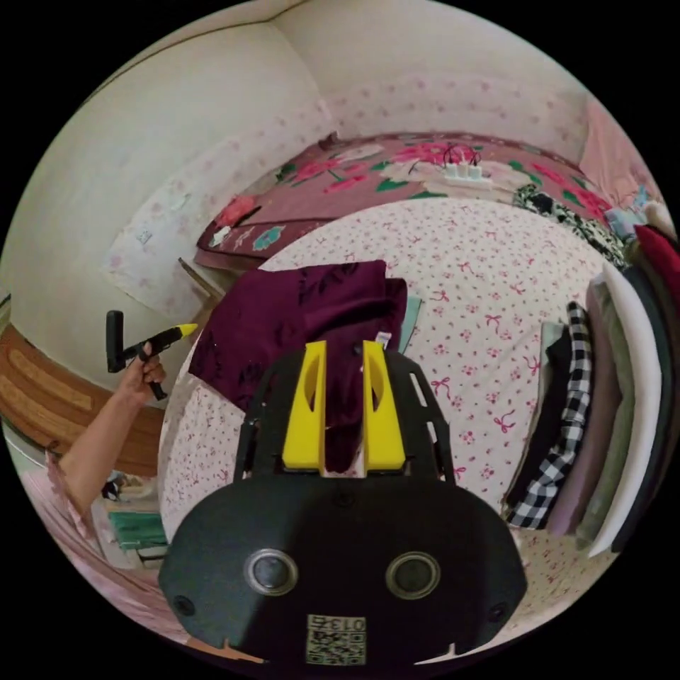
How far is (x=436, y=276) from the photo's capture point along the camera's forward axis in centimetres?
28.5

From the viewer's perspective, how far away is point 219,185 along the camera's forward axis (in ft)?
3.334

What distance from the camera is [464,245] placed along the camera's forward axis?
0.292 meters

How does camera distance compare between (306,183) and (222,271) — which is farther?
(222,271)

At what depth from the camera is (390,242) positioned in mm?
353

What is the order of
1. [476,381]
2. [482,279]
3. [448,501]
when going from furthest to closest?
[482,279] > [476,381] > [448,501]

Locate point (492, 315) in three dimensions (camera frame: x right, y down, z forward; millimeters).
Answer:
(211, -41, 228)

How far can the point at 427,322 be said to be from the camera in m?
0.259

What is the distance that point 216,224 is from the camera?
1.105m

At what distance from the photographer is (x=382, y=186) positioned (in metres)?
0.631

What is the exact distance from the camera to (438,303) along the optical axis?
26.5cm

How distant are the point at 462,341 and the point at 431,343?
0.136 feet

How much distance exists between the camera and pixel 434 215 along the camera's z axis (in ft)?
1.148

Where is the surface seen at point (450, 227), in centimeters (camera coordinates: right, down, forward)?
(22.0, -23.7, 32.2)

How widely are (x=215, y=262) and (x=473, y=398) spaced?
148.3cm

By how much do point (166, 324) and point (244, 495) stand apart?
1724 millimetres

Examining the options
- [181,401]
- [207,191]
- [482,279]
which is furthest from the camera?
[207,191]

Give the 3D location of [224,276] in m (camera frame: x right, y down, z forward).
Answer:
(-0.910, -0.531, 1.331)

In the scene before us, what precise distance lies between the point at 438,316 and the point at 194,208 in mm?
1662

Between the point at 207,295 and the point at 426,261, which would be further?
the point at 207,295

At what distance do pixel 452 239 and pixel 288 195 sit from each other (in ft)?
3.581

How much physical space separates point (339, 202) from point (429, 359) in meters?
0.724

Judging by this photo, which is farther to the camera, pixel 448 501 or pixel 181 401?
pixel 181 401
